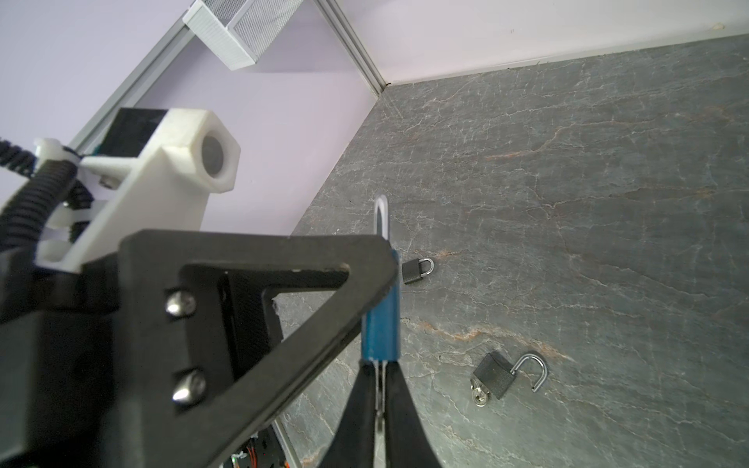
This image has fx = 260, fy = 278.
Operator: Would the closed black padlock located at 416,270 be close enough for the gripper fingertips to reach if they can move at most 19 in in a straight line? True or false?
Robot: true
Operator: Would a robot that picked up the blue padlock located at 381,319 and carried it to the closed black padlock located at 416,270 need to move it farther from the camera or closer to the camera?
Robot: farther
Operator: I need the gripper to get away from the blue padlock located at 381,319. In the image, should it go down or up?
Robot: down
